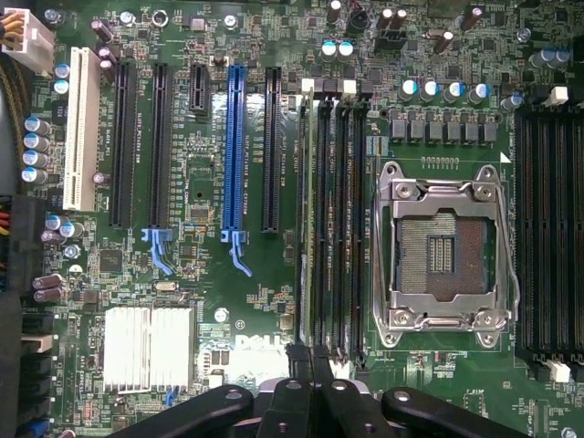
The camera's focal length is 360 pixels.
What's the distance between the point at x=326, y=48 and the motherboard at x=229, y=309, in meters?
0.155 m
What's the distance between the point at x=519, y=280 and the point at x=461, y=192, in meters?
0.060 m
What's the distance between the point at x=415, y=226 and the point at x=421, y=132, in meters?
0.053 m
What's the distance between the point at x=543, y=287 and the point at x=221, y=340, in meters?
0.184 m
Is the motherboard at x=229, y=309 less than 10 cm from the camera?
no
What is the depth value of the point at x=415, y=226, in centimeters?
20.1 cm
